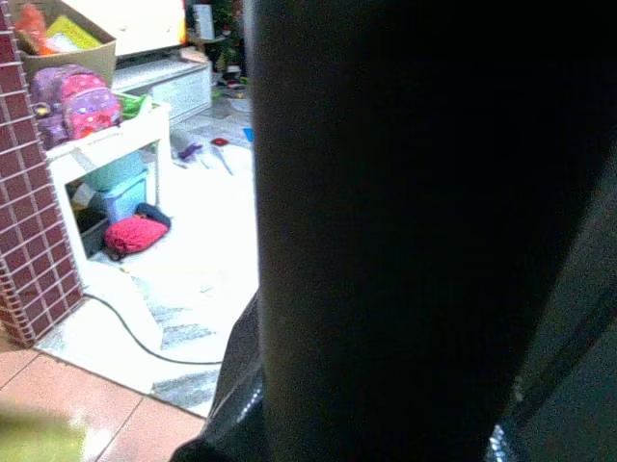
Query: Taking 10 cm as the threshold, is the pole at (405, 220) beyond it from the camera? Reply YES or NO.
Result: NO.
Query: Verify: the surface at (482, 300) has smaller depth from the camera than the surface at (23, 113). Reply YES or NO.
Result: YES.
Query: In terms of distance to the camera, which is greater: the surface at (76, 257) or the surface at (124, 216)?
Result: The surface at (124, 216).
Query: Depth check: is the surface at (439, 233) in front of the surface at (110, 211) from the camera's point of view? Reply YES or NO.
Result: YES.
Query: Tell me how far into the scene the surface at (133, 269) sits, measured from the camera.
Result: 117.6 cm.
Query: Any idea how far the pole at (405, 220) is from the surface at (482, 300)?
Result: 1.7 cm.
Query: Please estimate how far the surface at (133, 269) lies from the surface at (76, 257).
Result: 17.7 cm.
